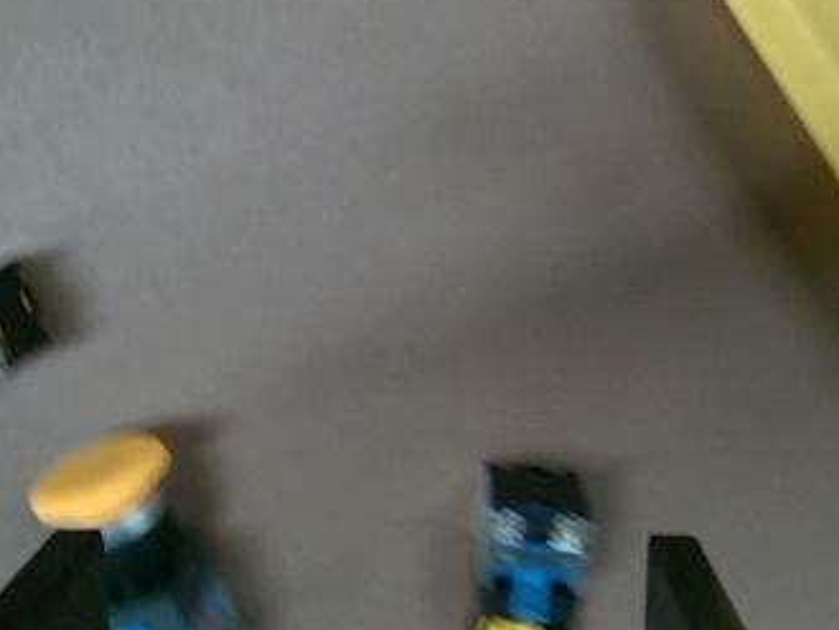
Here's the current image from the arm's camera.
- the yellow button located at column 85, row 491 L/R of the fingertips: Left.
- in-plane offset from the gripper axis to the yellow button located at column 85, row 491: Left by 91 mm, down by 32 mm.
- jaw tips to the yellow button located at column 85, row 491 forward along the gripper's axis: 109 mm.
